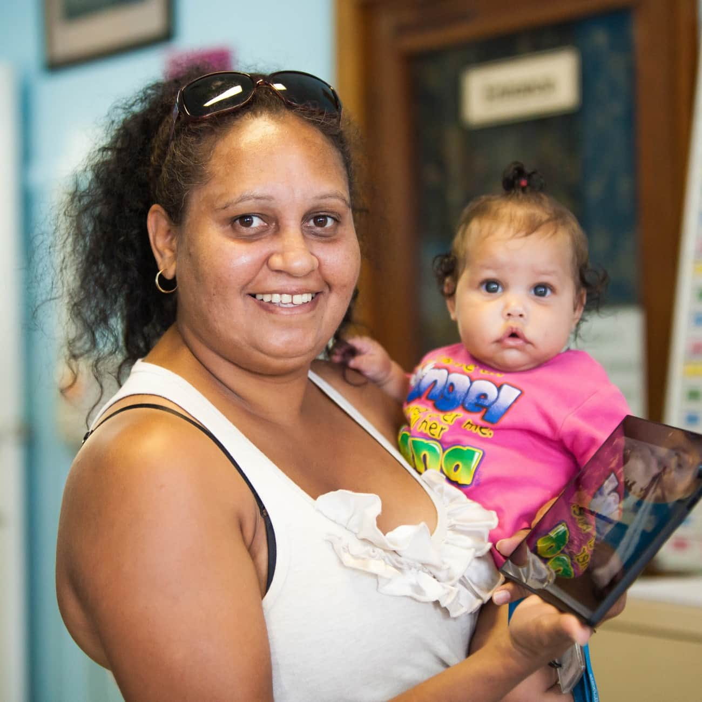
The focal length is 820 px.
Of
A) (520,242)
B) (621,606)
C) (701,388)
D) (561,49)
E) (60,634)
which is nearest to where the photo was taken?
(621,606)

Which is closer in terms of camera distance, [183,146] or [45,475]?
[183,146]

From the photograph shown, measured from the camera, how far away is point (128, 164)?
3.96 ft

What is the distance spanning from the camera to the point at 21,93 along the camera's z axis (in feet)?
11.2

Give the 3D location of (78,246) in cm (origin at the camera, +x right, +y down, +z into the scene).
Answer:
(-42, -16, 126)

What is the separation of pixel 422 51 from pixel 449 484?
1850 mm

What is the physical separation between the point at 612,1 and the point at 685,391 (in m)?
1.09

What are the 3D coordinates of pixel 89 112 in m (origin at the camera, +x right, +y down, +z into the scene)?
(-1.02, -0.93, 3.22)

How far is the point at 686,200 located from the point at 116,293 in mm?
1490

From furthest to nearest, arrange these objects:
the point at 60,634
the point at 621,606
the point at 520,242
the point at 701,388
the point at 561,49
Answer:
the point at 60,634
the point at 561,49
the point at 701,388
the point at 520,242
the point at 621,606

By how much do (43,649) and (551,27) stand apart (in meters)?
2.89

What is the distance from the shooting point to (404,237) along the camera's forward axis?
2707 millimetres

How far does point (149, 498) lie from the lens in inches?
33.4

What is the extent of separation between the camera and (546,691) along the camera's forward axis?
43.7 inches

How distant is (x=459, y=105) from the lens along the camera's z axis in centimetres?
260

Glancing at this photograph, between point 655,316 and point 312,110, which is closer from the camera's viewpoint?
point 312,110

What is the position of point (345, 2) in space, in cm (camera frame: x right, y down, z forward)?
(-2, -111, 264)

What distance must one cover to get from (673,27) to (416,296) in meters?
1.07

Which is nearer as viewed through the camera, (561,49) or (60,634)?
(561,49)

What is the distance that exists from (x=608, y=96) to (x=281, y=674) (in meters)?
1.94

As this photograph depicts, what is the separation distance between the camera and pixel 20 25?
3.40 meters

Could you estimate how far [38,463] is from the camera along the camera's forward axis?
11.0 feet

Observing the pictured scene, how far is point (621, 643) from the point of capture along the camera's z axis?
1.77m
